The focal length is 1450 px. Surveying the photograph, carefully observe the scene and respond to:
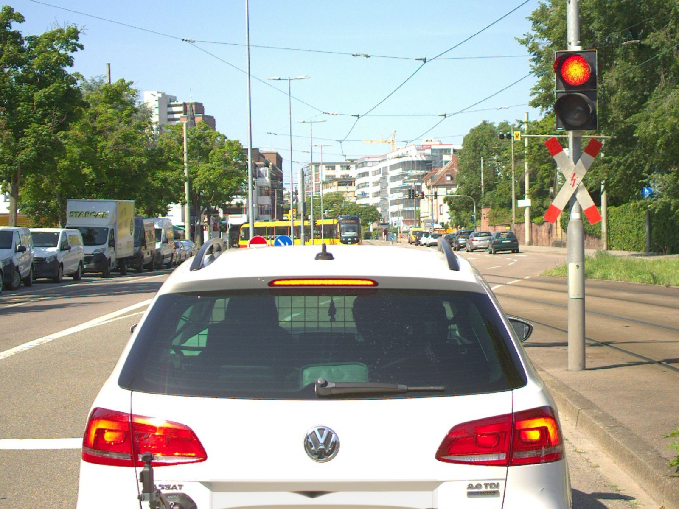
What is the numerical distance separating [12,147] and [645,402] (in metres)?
44.9

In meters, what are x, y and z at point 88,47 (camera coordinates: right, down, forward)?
(-9.68, -7.91, 56.16)

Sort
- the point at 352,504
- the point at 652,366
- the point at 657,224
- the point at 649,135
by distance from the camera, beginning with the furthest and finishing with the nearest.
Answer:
the point at 657,224
the point at 649,135
the point at 652,366
the point at 352,504

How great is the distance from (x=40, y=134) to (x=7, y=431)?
45.4 meters

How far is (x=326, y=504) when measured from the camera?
4.46 metres

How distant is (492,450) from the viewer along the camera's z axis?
4.47m

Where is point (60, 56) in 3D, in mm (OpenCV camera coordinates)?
(-10551, -7442, 55059)

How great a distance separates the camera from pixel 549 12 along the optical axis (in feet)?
195

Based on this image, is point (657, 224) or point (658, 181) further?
point (657, 224)

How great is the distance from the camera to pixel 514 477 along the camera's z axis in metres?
4.47

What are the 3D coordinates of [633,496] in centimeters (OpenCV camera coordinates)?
(169, 138, 832)

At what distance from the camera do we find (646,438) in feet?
31.4

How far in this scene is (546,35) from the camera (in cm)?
6259

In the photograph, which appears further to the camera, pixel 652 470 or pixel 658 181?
pixel 658 181

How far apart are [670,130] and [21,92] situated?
24.1 m

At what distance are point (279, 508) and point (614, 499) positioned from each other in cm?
408

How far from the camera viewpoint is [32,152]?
55.2m

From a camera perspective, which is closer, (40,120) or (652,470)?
(652,470)

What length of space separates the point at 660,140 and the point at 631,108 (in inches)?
146

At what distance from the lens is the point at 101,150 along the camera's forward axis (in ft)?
213

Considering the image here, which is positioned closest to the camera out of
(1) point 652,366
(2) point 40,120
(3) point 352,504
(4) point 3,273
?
(3) point 352,504

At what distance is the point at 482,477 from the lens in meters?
4.46

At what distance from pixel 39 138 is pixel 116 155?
1019 centimetres
